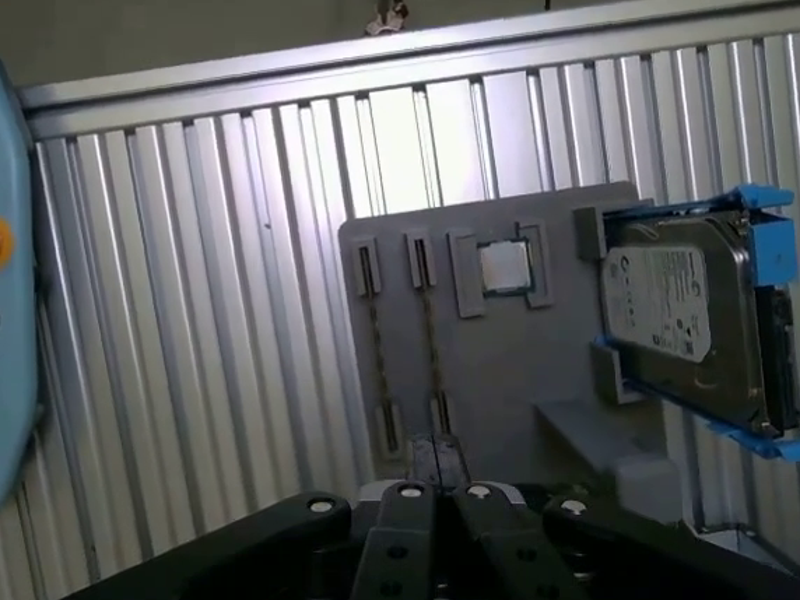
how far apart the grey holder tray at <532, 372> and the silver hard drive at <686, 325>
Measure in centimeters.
They're about 12.1cm apart.
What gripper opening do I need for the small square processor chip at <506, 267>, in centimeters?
Somewhere near 3.0cm.
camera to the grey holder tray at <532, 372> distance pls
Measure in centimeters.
It's roughly 38.1cm from the lens.
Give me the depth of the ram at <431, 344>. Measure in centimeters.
Maybe 37.5cm.
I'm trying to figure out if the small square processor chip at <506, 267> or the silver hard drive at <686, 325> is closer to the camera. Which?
The silver hard drive, I think.
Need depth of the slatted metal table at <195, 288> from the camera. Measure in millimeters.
It's roughly 378mm from the lens.
